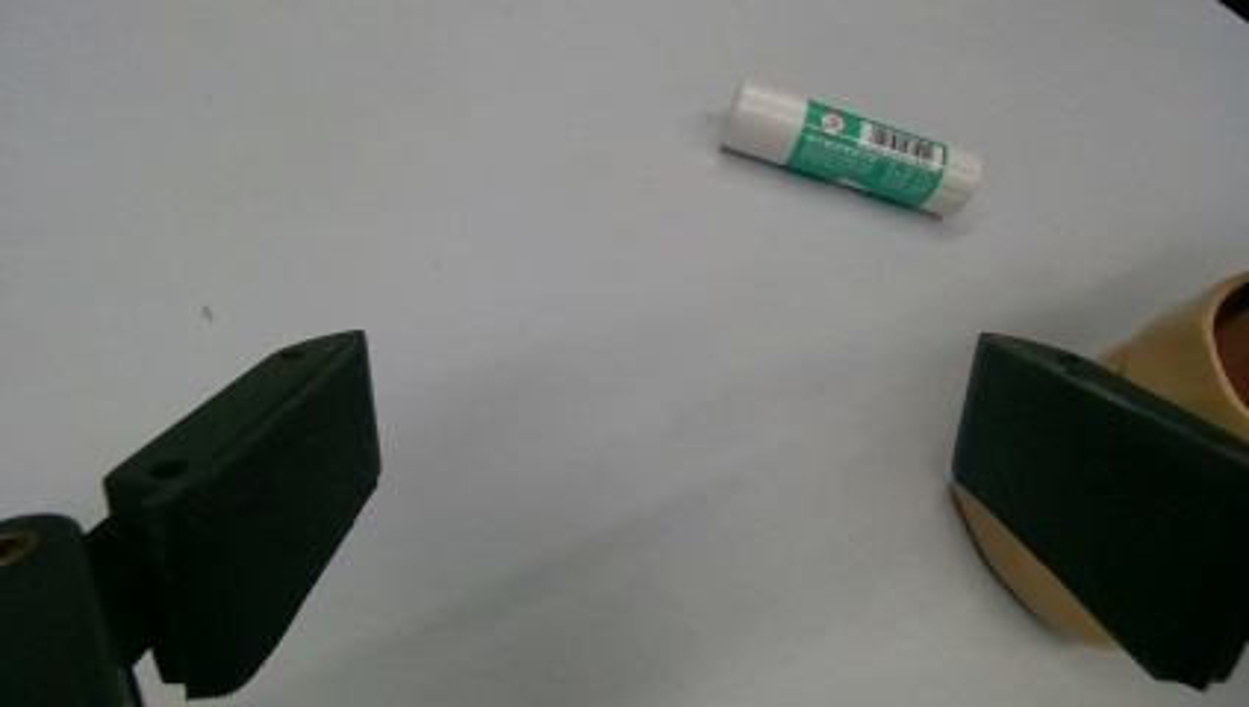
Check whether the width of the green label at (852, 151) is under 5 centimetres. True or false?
True.

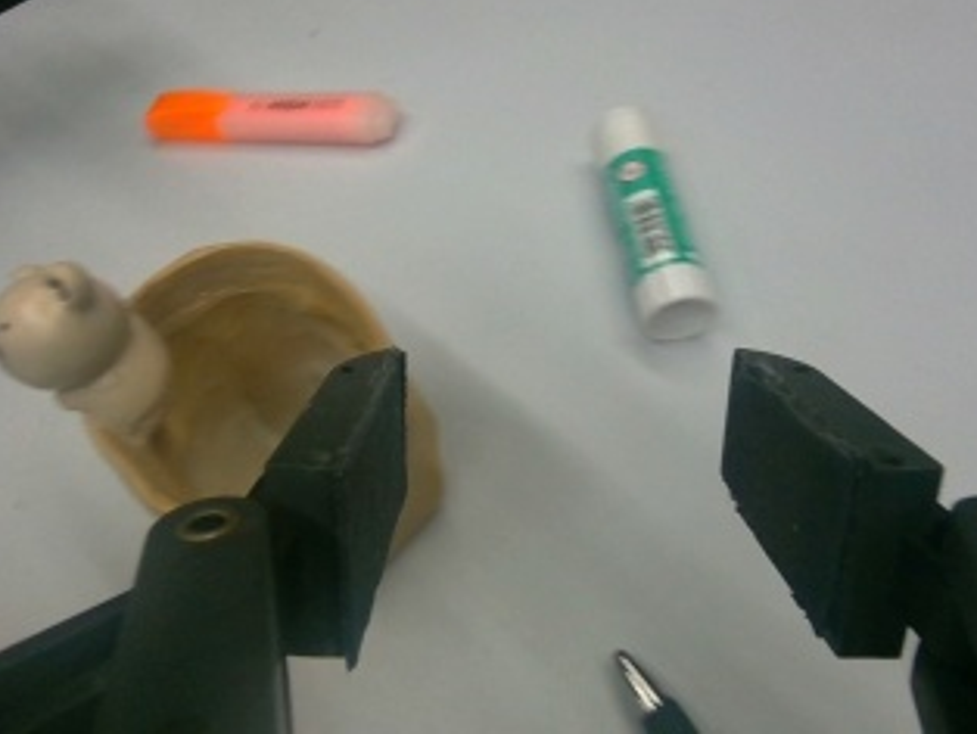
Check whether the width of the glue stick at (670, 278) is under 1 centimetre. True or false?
False.

